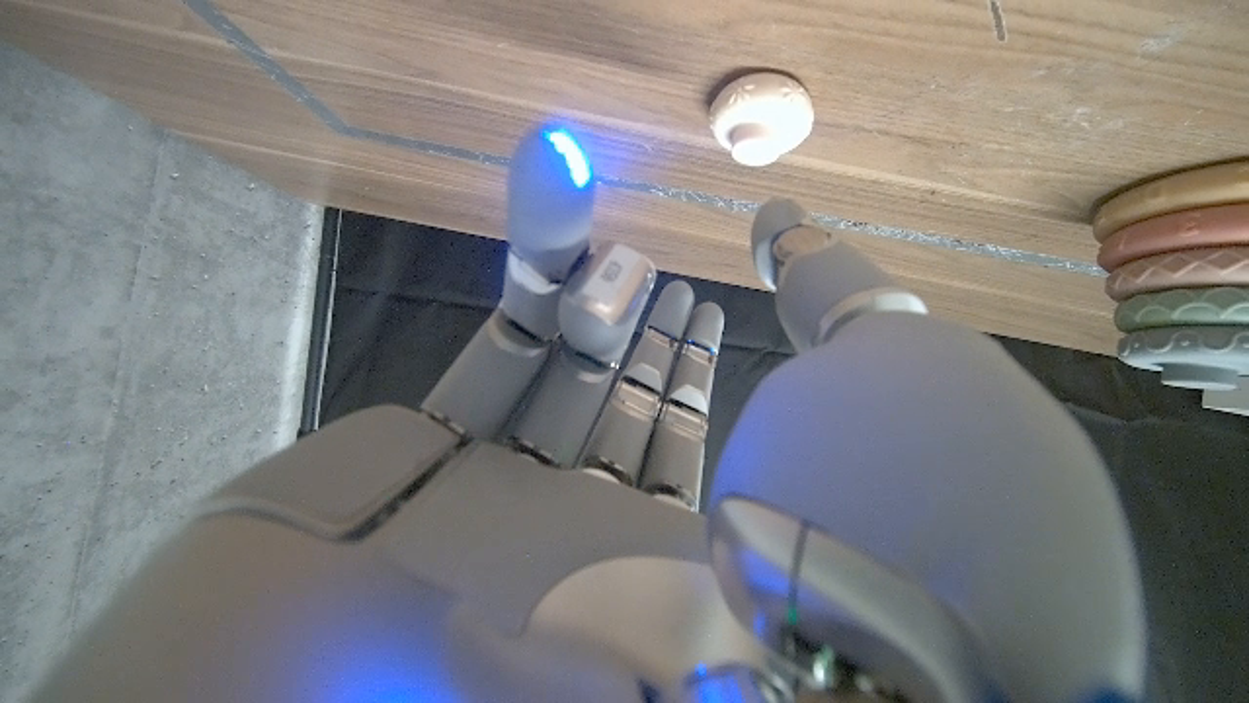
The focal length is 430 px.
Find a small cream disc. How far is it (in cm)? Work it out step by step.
Position in the image: (762, 116)
Endpoints: (732, 82), (792, 149)
Size in pixels = sqrt((792 - 732)^2 + (149 - 82)^2) = 90 px
Real size: about 4.3 cm
Depth = focal length * real size / size in pixels = 430 * 4.3 / 90 = 20.5 cm
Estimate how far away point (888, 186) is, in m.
0.279
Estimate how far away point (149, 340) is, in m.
0.431
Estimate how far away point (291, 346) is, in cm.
61.9
